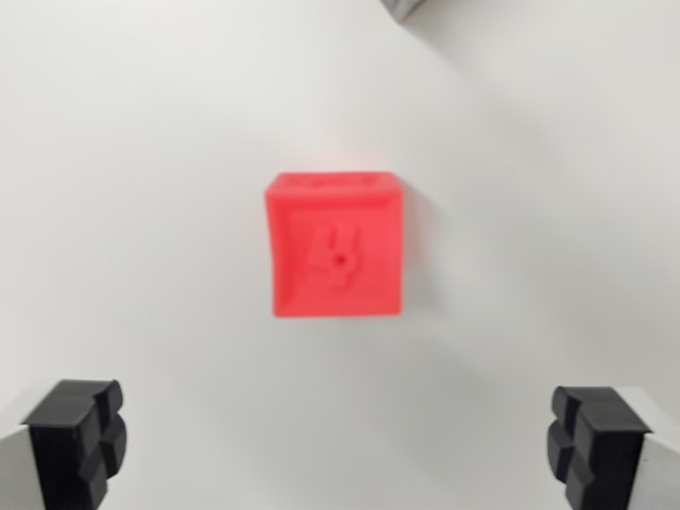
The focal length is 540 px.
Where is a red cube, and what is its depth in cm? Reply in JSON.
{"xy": [334, 222], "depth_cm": 21.4}
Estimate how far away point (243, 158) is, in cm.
25.4
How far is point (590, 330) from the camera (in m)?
0.280
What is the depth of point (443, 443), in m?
0.299
